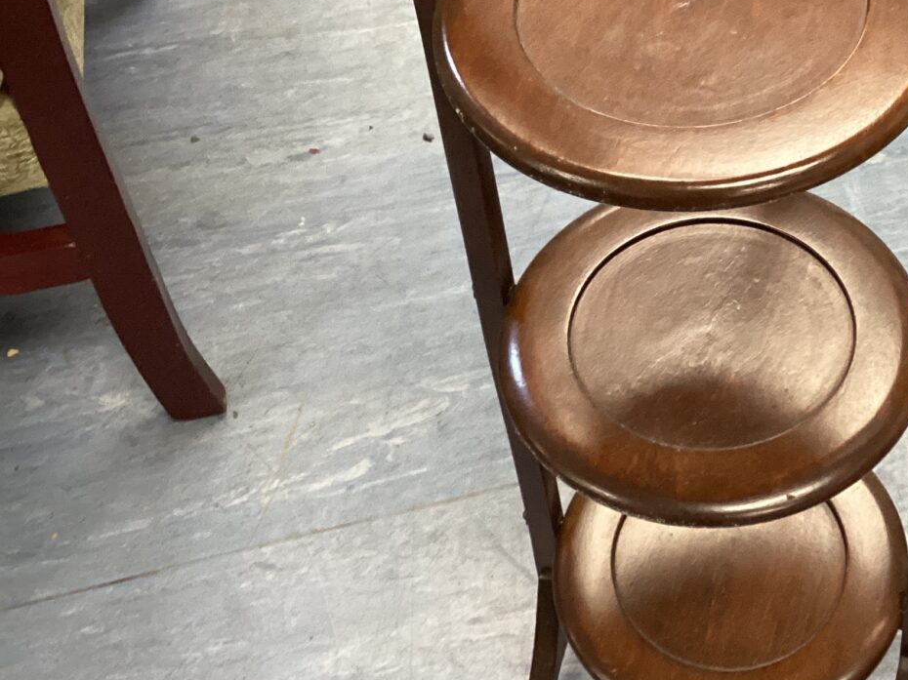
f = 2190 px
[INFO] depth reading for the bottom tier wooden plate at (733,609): 1.55 metres
